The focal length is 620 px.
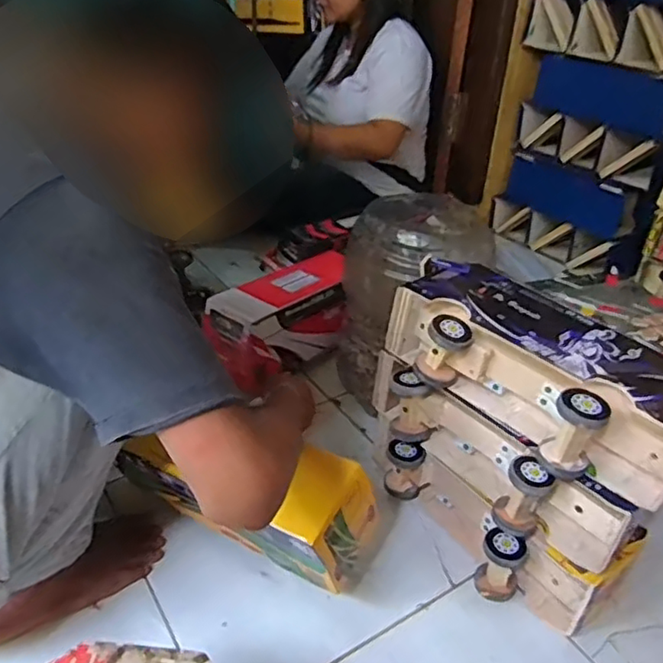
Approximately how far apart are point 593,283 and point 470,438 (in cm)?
43.4

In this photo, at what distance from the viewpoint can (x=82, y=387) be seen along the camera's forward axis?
48.1 centimetres

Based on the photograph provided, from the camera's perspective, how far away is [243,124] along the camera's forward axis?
140.3 cm

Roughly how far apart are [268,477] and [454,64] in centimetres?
143.4

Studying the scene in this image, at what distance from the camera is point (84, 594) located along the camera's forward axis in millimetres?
729

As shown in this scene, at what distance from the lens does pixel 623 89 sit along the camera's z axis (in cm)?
131.6

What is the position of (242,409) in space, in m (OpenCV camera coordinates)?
(-0.069, 0.060, 0.480)

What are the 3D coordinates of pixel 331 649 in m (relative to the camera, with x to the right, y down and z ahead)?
(0.000, 0.372, 0.719)

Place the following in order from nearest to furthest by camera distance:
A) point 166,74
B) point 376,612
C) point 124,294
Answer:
point 124,294
point 376,612
point 166,74

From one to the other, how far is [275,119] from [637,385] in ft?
3.472

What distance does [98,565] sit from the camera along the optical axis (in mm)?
763

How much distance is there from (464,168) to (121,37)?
2.900 ft

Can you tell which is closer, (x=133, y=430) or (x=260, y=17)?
(x=133, y=430)

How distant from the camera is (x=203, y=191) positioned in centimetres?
140.7

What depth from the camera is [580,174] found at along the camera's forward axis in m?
1.465

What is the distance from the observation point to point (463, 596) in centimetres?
77.0

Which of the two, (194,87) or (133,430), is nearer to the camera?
(133,430)

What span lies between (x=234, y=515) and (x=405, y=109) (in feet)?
3.903

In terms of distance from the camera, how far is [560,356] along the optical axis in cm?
66.2

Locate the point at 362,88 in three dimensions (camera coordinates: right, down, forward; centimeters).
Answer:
(7.2, -55.7, 142.2)

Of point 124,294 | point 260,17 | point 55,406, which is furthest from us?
point 260,17

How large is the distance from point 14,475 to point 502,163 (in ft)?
4.633
